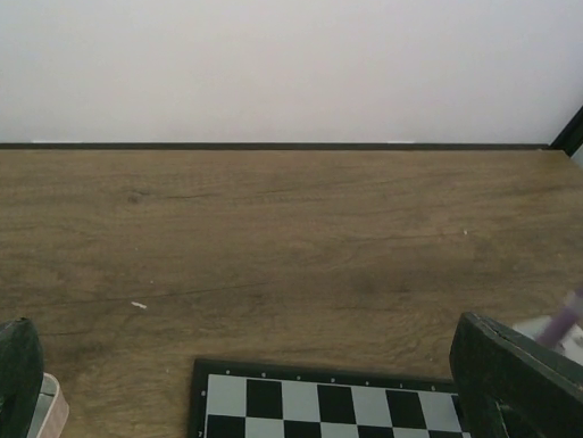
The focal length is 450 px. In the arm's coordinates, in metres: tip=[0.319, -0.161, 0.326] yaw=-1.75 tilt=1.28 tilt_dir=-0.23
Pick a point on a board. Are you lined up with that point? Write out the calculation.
Board: at (246, 406)
Spot straight below the gripper: below the picture
Gap right in the picture ~ 0.049 m
Gap up in the picture ~ 0.102 m
Picture right, in the arm's axes = (cos(yaw), sin(yaw)) = (cos(-1.75), sin(-1.75)) = (-0.178, -0.984)
Picture up, in the arm's axes = (-sin(yaw), cos(yaw)) = (0.984, -0.178)
Move = gap right * picture right + gap up * picture up = 0.049 * (-0.178, -0.984) + 0.102 * (0.984, -0.178) = (0.092, -0.066) m
Goal = tip + move = (0.319, -0.161) + (0.092, -0.066) = (0.411, -0.227) m
Distance to move = sqrt(0.092**2 + (-0.066)**2) = 0.113 m
Lined up (within 0.02 m)? 0.113 >= 0.02, so no
